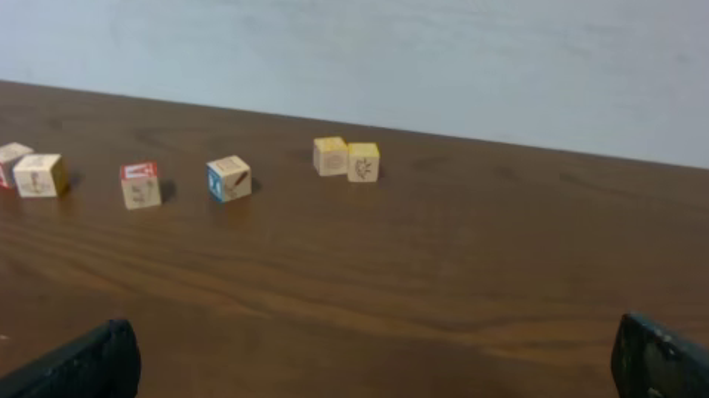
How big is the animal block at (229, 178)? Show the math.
Physical size ~ 3.8 cm
Endpoints: (209, 184), (251, 172)
Apparent size = sqrt((251 - 209)**2 + (184 - 172)**2) = 44 px
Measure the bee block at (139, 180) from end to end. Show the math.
Physical size ~ 3.8 cm
Endpoints: (137, 163), (143, 205)
Apparent size = sqrt((143 - 137)**2 + (205 - 163)**2) = 42 px
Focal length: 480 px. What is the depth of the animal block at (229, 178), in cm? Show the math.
Depth = focal length * physical size / apparent size = 480 * 3.8 / 44 = 41.5 cm
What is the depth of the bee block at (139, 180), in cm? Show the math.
Depth = focal length * physical size / apparent size = 480 * 3.8 / 42 = 43.4 cm
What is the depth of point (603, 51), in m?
0.529
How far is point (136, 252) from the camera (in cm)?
37.0
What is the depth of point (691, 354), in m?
0.074
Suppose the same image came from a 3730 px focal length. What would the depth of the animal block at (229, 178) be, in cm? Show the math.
Depth = focal length * physical size / apparent size = 3730 * 3.8 / 44 = 322.1 cm
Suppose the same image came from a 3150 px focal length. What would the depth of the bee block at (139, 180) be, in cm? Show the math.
Depth = focal length * physical size / apparent size = 3150 * 3.8 / 42 = 285.0 cm
